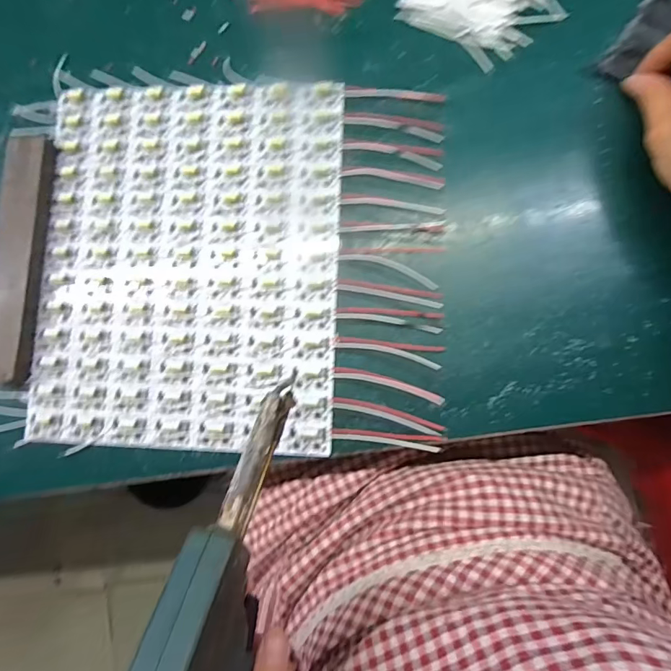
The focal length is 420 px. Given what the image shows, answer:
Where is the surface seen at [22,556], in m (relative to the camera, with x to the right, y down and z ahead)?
(-0.914, 0.645, 1.216)

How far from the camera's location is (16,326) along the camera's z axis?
0.33m

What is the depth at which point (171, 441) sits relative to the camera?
324 mm

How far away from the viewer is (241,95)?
340mm

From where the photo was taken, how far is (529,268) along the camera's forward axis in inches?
12.46

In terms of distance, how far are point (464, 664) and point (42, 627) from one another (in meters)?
1.59

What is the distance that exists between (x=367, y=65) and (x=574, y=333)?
26.3 cm

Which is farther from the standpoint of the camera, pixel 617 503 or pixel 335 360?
pixel 617 503

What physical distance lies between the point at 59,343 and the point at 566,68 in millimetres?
453

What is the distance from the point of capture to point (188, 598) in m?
0.19

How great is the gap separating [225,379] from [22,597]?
1.43m

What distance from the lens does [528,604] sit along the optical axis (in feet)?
0.77

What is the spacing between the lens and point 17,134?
0.33m

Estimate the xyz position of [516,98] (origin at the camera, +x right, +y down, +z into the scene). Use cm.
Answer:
(13.8, -18.2, 32.7)

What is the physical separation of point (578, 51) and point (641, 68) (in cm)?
4.9

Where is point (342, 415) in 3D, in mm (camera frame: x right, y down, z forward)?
(5, 60, 317)

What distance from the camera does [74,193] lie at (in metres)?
0.34

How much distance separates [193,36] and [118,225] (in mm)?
173

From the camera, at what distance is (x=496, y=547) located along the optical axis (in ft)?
1.03

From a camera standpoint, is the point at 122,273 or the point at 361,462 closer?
the point at 122,273
